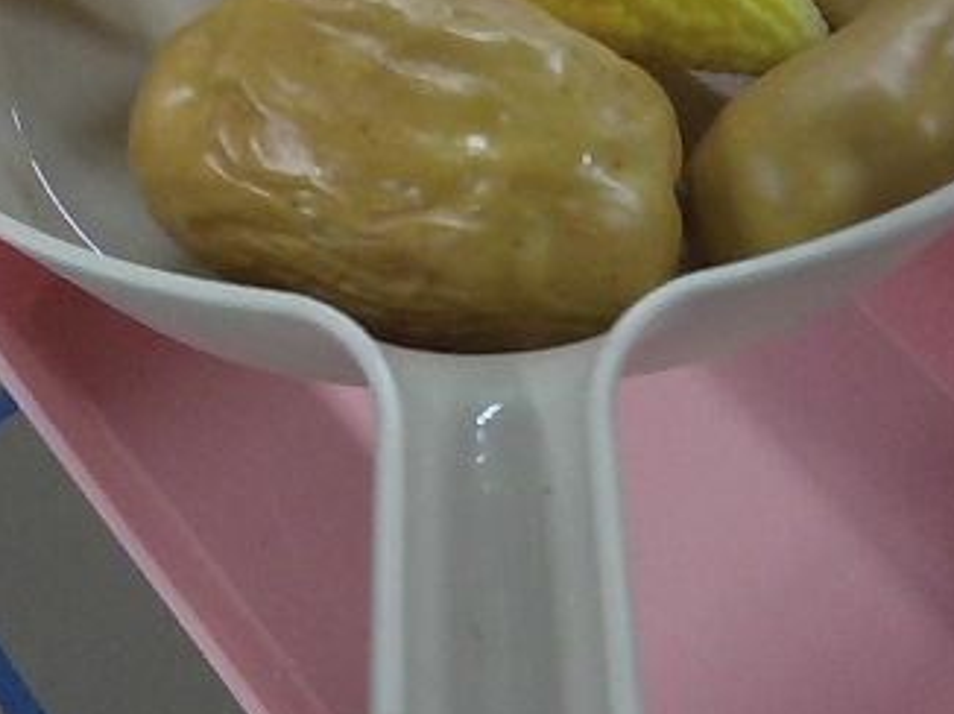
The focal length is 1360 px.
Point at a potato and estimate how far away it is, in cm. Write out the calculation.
Position in the image: (373, 133)
Endpoints: (158, 52), (679, 255)
Span in pixels = √((679 - 158)² + (255 - 52)²) = 559 px
True span ≈ 7.9 cm
Depth = focal length · true span / span in pixels = 1360 · 7.9 / 559 = 19.2 cm
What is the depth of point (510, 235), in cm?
17.6
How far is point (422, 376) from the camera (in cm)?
15.8
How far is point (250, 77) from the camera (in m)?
0.187
